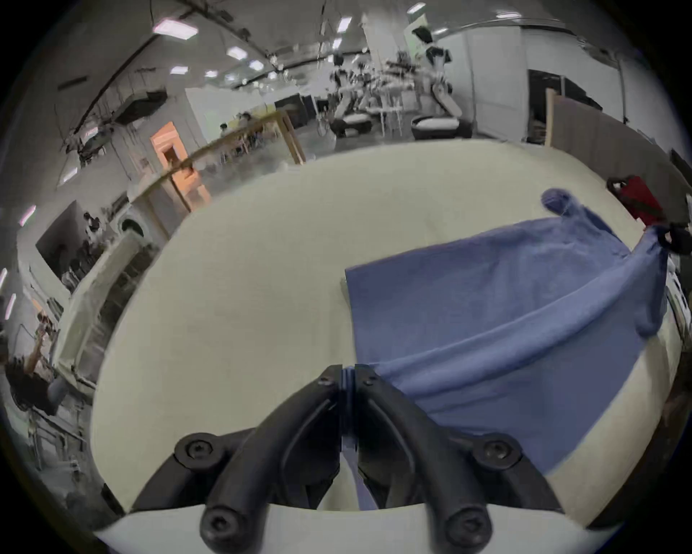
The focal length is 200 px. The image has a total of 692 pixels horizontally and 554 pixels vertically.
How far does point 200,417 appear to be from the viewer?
7.06 inches

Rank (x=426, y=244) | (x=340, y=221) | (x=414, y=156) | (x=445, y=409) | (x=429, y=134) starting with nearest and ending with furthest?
(x=445, y=409) < (x=426, y=244) < (x=340, y=221) < (x=414, y=156) < (x=429, y=134)

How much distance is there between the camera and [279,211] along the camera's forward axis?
49.0 centimetres

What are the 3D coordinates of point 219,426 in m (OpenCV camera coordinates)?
(-0.152, 0.178, 0.170)

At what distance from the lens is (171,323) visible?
1.016 ft

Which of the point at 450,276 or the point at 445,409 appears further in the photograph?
the point at 450,276

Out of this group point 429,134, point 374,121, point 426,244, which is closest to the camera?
point 426,244

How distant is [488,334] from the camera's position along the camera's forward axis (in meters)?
0.165

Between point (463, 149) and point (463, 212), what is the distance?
1.626ft

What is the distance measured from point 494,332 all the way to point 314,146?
12.795ft

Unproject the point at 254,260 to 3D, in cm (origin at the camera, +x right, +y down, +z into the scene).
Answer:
(-17.5, -3.3, 36.8)

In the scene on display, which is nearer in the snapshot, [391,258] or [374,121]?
[391,258]

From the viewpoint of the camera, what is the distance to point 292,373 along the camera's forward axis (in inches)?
8.10

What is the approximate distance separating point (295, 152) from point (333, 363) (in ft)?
5.189

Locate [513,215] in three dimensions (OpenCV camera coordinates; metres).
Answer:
(0.326, -0.121, 0.300)

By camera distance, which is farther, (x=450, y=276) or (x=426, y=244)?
(x=426, y=244)

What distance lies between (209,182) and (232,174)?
0.897 m

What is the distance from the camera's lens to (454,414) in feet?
0.430

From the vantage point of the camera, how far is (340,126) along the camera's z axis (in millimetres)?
2720

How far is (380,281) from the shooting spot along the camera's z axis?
0.814 ft

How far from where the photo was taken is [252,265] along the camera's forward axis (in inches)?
14.16

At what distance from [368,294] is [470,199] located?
0.315 metres

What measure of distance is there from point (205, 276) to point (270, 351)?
276mm
